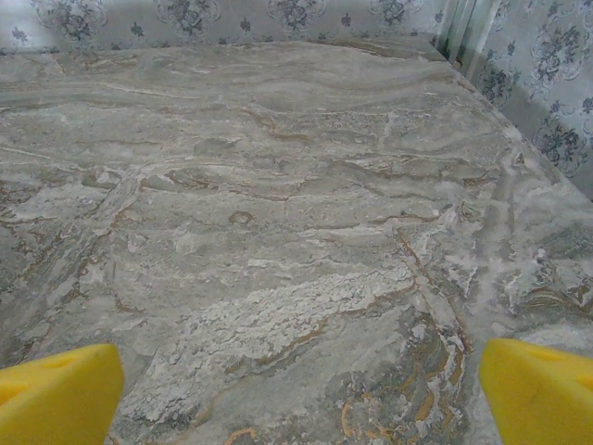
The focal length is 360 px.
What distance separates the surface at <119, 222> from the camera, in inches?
About 9 in from the camera.
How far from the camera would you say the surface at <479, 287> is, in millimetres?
196 mm, roughly.
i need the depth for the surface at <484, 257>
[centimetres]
It's 21 cm away.
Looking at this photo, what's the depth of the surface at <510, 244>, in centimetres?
22 cm, roughly.
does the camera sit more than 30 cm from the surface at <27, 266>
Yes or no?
No.
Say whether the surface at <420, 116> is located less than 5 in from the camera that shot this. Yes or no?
No.
